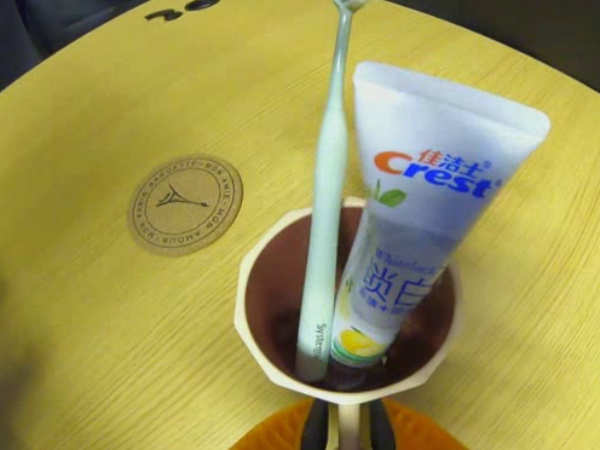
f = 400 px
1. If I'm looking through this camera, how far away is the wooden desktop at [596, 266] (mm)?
approx. 194mm
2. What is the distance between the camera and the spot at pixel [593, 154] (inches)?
approx. 9.5in
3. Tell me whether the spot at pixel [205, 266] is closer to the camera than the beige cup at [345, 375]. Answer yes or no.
no
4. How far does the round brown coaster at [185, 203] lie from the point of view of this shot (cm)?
approx. 26.4cm
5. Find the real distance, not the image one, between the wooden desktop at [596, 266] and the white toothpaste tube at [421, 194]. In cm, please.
approx. 20.3cm
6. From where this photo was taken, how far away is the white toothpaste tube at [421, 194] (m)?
approx. 0.077m
